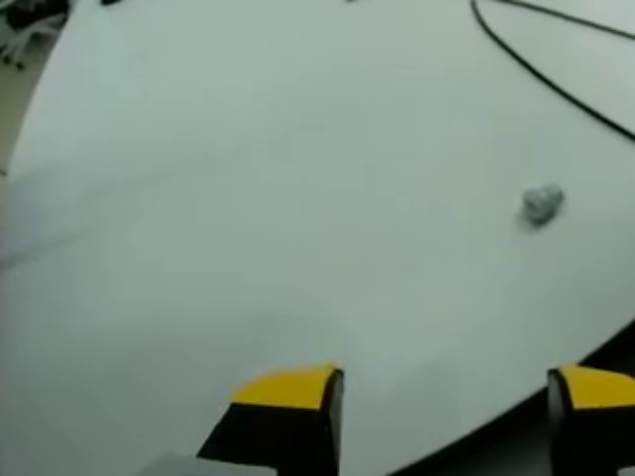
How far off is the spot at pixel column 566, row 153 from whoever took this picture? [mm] 305
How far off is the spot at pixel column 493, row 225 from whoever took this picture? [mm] 274
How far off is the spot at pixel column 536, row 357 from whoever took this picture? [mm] 216
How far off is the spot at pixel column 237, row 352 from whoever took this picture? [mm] 245
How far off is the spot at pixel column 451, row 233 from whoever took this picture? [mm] 275
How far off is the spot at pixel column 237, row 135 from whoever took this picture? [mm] 355
